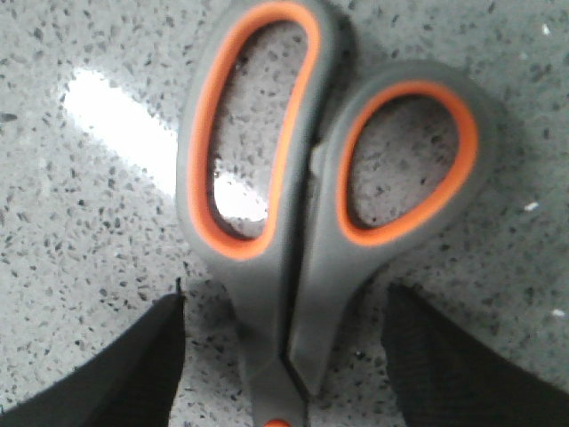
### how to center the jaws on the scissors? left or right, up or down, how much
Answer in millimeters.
The move is 0 millimeters right and 8 millimeters up.

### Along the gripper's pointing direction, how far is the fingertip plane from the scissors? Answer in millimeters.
Roughly 6 millimeters ahead of the tips.

